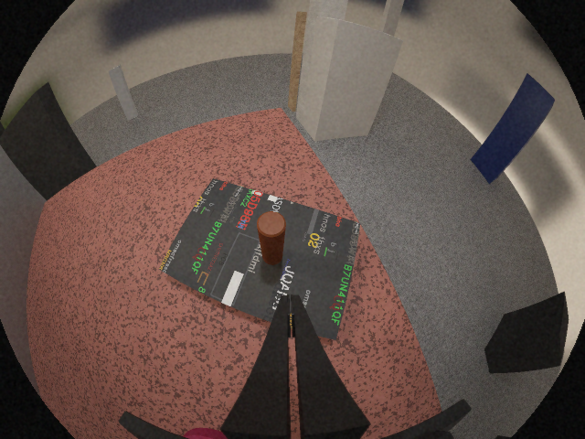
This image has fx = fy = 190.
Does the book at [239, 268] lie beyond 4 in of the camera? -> yes
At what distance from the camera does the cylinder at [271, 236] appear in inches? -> 5.9
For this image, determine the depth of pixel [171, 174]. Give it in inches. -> 12.2
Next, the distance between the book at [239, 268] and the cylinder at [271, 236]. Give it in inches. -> 3.5
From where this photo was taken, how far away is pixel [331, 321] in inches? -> 7.5
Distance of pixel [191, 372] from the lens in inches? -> 6.3
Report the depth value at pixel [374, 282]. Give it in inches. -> 9.6
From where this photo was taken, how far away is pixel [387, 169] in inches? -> 53.1
